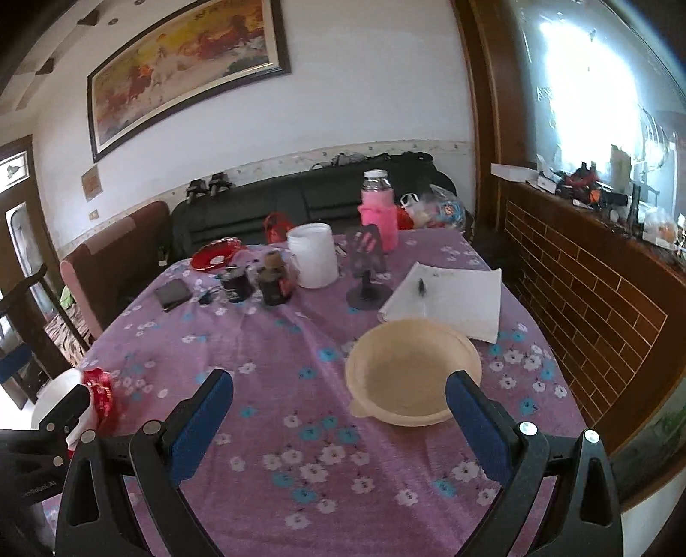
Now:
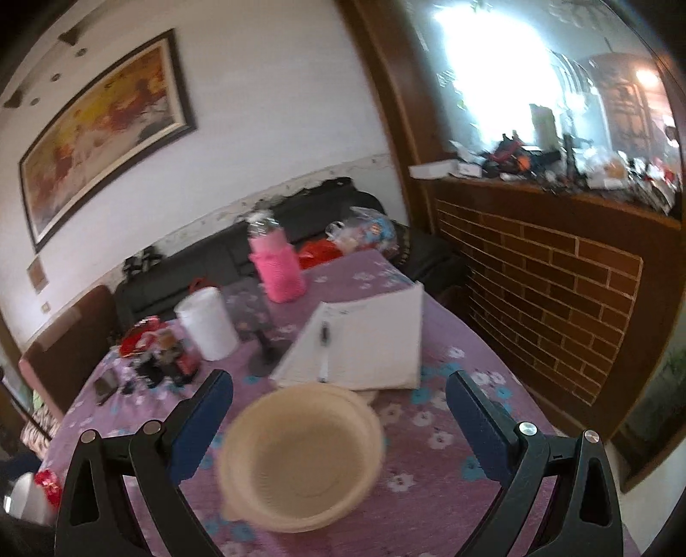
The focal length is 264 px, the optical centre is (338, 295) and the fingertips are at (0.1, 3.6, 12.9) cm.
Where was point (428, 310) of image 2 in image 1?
[503, 291]
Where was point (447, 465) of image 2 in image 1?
[511, 401]
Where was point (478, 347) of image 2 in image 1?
[536, 329]
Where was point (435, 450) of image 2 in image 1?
[503, 388]
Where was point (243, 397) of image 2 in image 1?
[348, 324]
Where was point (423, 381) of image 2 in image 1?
[498, 341]
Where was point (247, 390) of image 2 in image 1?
[350, 318]
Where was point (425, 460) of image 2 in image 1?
[496, 394]
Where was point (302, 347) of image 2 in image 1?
[402, 293]
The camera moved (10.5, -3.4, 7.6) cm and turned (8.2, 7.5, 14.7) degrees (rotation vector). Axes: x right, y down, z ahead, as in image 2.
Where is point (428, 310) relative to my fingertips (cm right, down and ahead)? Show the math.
Match in image 1: (503, 291)
Lens distortion: too large to triangulate
Depth by eye ~ 36.3 cm
Right of the camera ~ 12.8 cm
Down from the camera ~ 2.2 cm
From the fingertips = (right, down, depth) - fingertips = (12.8, 2.2, 36.3) - (0.1, 3.6, 12.9) = (12.7, -1.4, 23.4) cm
Between the fingers? no
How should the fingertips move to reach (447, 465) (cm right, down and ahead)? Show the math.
Match in image 1: (511, 401)
Lens distortion: too large to triangulate
Depth by eye ~ 16.9 cm
Right of the camera ~ 8.9 cm
Down from the camera ~ 13.9 cm
From the fingertips = (right, down, depth) - fingertips = (8.9, 13.9, 16.9) - (0.1, 3.6, 12.9) = (8.8, 10.3, 4.0) cm
Between the fingers? no
